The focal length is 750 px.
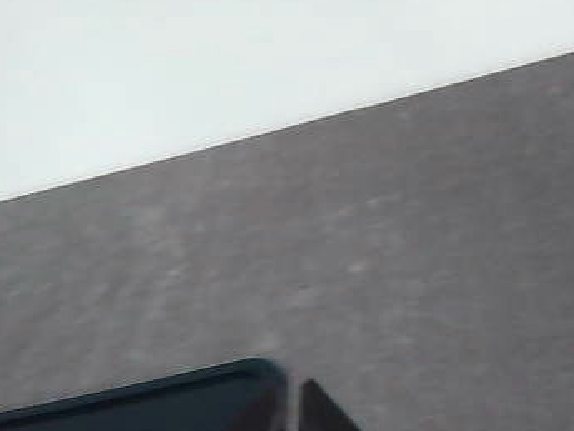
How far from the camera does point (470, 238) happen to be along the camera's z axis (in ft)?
1.695

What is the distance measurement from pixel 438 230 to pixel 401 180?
0.087 m

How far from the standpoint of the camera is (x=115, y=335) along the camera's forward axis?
542 millimetres

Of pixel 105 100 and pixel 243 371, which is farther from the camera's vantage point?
pixel 105 100

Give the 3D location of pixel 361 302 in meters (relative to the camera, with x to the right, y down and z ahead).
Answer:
(0.049, 0.057, 0.492)

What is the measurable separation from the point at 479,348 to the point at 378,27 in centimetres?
38.4

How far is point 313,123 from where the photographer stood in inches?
29.84

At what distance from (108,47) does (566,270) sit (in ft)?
1.586

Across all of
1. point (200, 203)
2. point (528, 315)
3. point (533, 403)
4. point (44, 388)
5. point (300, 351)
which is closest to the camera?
point (533, 403)

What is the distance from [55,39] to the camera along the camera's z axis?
73.4 centimetres

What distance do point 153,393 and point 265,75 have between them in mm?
375

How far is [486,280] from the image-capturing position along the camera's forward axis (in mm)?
473

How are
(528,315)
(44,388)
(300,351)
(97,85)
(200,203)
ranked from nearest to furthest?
(528,315) < (300,351) < (44,388) < (200,203) < (97,85)

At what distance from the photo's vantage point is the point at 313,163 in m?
0.681

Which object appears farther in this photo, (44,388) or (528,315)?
(44,388)

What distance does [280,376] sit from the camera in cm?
44.7

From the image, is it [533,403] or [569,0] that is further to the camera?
[569,0]

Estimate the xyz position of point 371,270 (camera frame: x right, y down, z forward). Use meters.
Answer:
(0.059, 0.038, 0.517)

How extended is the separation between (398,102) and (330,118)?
0.229 ft

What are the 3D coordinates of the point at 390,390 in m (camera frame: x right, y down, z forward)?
(0.058, 0.098, 0.417)

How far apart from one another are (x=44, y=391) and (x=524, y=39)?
1.721 feet

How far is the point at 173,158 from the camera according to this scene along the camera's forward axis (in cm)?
78.9

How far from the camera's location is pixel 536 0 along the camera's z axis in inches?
27.33
